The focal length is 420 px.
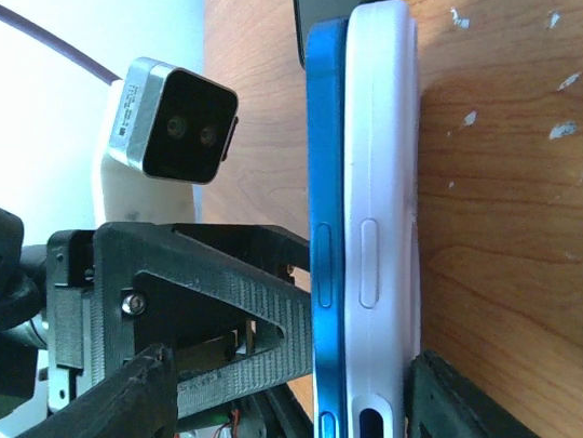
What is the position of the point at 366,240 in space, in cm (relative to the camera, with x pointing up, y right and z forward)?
(-0.4, 1.5, 8.7)

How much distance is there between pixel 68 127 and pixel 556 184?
603mm

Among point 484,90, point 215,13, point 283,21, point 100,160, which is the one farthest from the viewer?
point 215,13

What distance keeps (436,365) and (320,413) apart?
29mm

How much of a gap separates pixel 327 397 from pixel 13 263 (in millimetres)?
158

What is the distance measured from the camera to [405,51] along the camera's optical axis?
0.084 metres

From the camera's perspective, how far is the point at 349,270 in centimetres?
8.9

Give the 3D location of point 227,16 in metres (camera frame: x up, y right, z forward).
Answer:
(0.196, -0.063, 0.408)

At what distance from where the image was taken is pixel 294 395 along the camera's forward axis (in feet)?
0.889

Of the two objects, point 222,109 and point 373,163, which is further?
point 222,109

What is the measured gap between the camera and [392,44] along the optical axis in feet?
0.273

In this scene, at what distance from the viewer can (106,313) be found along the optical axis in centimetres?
12.9

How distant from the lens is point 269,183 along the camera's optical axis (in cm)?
30.7

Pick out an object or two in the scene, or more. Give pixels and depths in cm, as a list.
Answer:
- white case (385, 178): 8.5 cm

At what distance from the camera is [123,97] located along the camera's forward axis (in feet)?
0.523

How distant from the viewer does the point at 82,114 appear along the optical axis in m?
0.570

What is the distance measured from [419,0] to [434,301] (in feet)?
0.346

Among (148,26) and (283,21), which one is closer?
(283,21)
